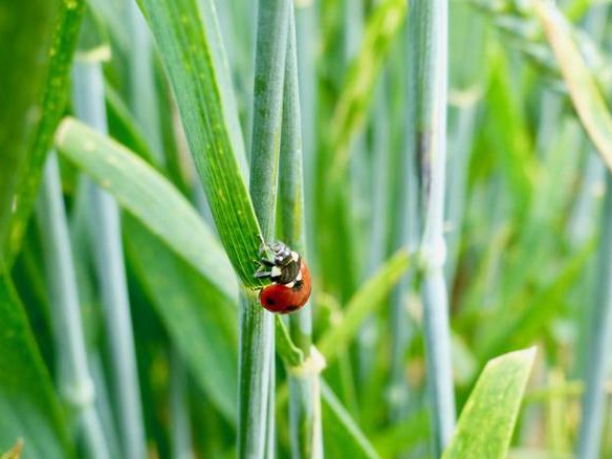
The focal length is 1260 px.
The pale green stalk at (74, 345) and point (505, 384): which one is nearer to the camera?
Point (505, 384)

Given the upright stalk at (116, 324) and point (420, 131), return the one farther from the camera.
The upright stalk at (116, 324)

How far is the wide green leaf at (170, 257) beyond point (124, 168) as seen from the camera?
3.9 centimeters

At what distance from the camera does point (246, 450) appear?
15.0 centimeters

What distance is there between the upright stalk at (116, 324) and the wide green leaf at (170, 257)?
1.4 centimeters

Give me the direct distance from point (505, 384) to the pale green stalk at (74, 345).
6.9 centimeters

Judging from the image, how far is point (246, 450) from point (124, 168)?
4.1 centimeters

